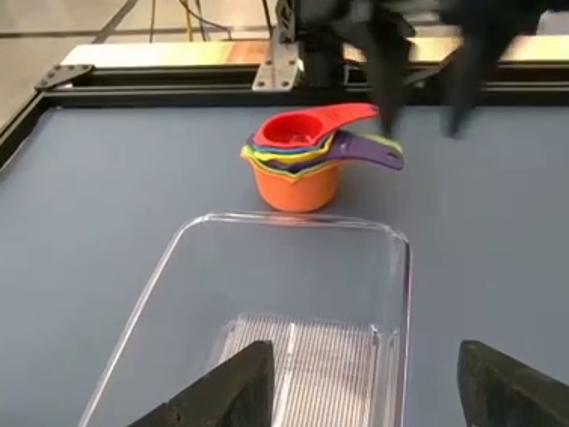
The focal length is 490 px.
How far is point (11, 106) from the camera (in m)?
2.323
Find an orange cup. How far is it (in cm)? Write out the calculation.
Position in the image: (299, 193)
Edge pixels: (257, 185), (336, 187)
Apparent span = sqrt((336 - 257)^2 + (187 - 185)^2) = 79 px
True span ≈ 7.2 cm
Depth = focal length * true span / apparent span = 490 * 7.2 / 79 = 44.7 cm
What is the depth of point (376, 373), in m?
0.353
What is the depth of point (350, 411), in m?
0.334
